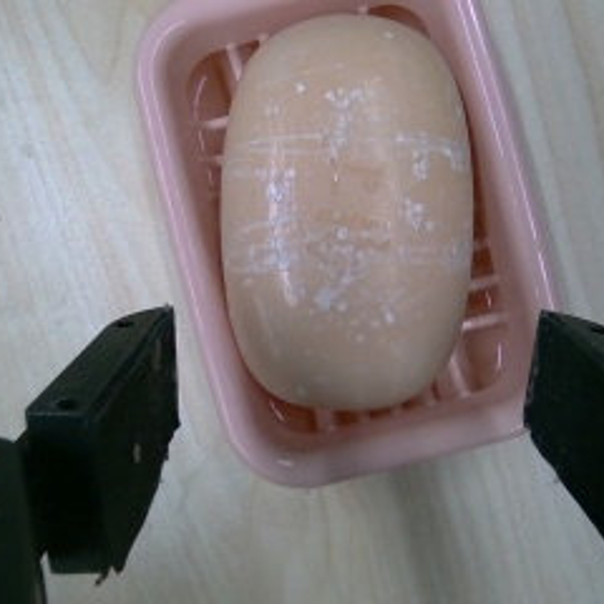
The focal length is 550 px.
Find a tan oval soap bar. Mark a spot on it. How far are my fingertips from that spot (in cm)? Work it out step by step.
Where the fingertips would meet: at (341, 333), depth ≈ 11.2 cm
Tan oval soap bar: at (346, 162), depth ≈ 11.4 cm
Forward = object depth − fingertip depth = 11.4 − 11.2 = 0.2 cm
Right of the fingertips ≈ 0.1 cm
Down from the fingertips ≈ -3.6 cm
Total distance = √(forward² + right² + down²) = √(0.2² + 0.1² + (-3.6)²) = 3.6 cm
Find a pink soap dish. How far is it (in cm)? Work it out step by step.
Pixel: (308, 446)
Edge pixels: (180, 260), (529, 173)
Size in pixels = √((529 − 180)² + (260 − 173)²) = 360 px
Physical size ≈ 8.3 cm
Depth = focal length × physical size ÷ size in pixels = 550 × 8.3 ÷ 360 = 12.7 cm
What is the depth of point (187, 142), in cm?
12.8
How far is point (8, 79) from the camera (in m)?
0.163
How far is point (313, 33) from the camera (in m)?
0.121
